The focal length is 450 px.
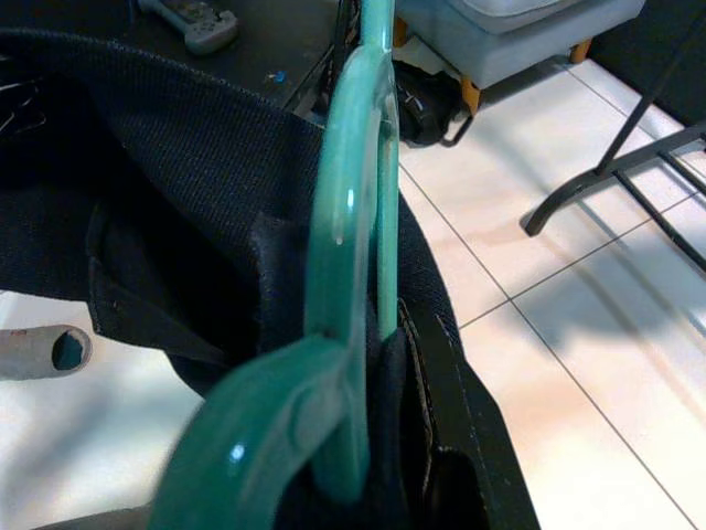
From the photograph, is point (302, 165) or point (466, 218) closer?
point (302, 165)

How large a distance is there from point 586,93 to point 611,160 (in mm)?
468

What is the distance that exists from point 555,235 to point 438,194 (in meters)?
0.264

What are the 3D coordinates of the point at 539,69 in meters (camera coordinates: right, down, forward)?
(0.522, -0.527, 1.228)

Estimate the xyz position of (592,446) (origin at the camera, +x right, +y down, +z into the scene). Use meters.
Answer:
(0.403, 0.311, 0.738)

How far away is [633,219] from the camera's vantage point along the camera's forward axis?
0.958 m

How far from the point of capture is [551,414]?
30.13 inches

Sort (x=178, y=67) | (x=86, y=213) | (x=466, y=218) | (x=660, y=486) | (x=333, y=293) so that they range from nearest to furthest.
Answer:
(x=333, y=293) < (x=178, y=67) < (x=86, y=213) < (x=660, y=486) < (x=466, y=218)

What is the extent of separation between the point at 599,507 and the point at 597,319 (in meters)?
0.323

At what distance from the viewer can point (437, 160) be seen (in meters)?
1.064

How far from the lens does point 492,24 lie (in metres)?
0.824

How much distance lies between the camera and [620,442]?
74.0cm

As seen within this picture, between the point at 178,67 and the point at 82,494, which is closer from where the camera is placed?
the point at 178,67

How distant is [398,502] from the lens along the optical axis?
0.206 ft

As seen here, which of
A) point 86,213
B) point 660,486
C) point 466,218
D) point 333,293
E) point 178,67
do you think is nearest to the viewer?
point 333,293

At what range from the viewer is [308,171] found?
0.357 ft

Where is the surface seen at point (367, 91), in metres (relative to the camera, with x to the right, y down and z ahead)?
(0.003, -0.027, 0.072)

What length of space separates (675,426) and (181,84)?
0.931m

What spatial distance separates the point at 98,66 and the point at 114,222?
0.179ft

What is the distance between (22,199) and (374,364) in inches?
5.22

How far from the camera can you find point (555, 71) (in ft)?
4.016

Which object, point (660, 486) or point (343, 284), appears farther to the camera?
point (660, 486)

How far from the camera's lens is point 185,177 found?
0.110 m
